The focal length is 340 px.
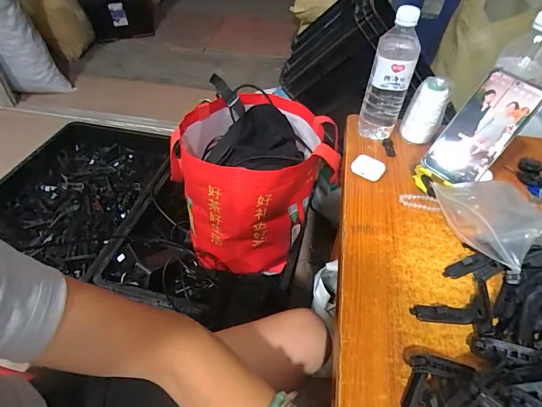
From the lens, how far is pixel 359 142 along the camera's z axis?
62.4 centimetres

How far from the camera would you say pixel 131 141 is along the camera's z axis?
1.153 metres

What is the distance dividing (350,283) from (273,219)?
286 mm

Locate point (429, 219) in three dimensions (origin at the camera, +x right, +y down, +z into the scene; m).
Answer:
(0.231, 0.023, 0.499)

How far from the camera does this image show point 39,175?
1057mm

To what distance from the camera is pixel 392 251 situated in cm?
45.4

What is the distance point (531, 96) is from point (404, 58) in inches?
7.14

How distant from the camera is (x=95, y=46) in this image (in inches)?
87.80

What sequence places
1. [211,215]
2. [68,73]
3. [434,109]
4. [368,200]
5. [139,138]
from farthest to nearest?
[68,73], [139,138], [211,215], [434,109], [368,200]

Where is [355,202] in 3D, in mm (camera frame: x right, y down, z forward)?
(129, -2, 523)

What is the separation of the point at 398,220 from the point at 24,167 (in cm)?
111.7

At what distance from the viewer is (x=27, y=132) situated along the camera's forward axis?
5.767 ft

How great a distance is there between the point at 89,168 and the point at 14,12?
109.8 cm

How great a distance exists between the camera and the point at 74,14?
2144 mm

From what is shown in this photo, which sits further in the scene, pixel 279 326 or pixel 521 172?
pixel 521 172

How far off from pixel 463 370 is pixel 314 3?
5.998 feet

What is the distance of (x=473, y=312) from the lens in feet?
1.285

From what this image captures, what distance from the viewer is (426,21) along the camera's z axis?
175.7 cm

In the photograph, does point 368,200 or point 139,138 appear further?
point 139,138

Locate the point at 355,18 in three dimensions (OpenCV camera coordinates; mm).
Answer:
(209, -458, 845)

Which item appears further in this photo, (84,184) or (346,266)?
(84,184)

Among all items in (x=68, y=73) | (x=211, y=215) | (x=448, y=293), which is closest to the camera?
(x=448, y=293)

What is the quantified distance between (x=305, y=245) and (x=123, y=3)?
2.018 m
